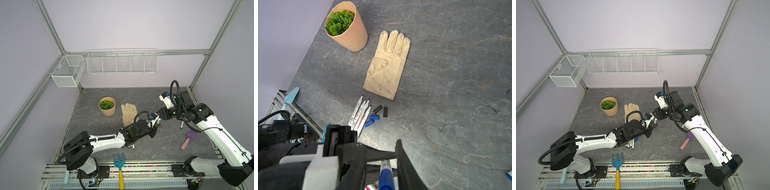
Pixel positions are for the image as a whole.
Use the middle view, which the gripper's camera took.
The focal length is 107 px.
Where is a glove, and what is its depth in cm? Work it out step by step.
Position in the image: (387, 66)
Edges: (377, 94), (398, 32)
Size in the image = √((398 − 377)² + (94 − 32)²) = 65 px
Actual size ≈ 24.6 cm
Distance = focal length × actual size / size in the image = 107 × 24.6 / 65 = 40.5 cm
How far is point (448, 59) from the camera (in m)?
0.343
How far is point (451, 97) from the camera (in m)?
0.319
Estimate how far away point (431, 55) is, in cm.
36.5
